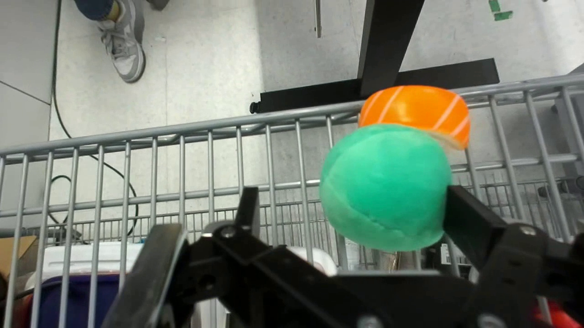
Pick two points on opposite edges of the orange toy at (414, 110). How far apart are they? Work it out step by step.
True size ≈ 5.8 cm
Endpoints: (366, 100), (470, 123)
Size in the image = √((470 − 366)² + (123 − 100)²) = 107 px
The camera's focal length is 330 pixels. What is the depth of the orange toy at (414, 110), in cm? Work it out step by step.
Depth = focal length × true size ÷ size in the image = 330 × 5.8 ÷ 107 = 17.9 cm
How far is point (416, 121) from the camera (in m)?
0.174
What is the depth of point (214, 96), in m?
1.062
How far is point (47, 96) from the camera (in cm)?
111.9
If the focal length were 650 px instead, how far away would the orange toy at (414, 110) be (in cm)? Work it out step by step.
Depth = focal length × true size ÷ size in the image = 650 × 5.8 ÷ 107 = 35.2 cm
